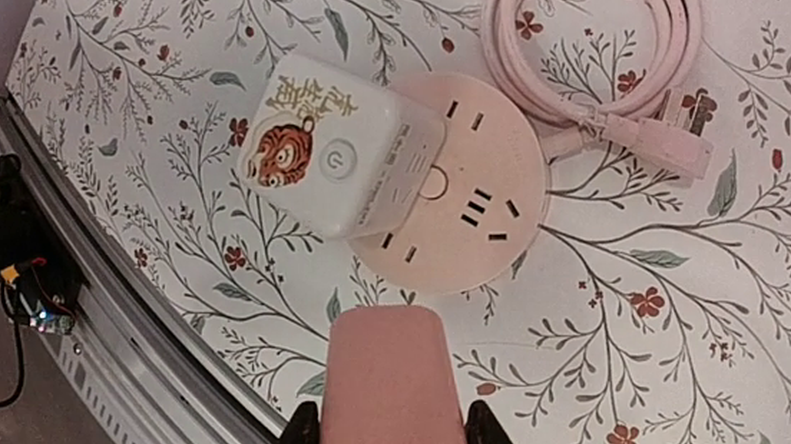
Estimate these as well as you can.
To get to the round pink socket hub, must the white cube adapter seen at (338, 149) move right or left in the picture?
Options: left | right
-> right
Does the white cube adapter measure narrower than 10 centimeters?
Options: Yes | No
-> Yes
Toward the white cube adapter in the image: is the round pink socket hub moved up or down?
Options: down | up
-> up
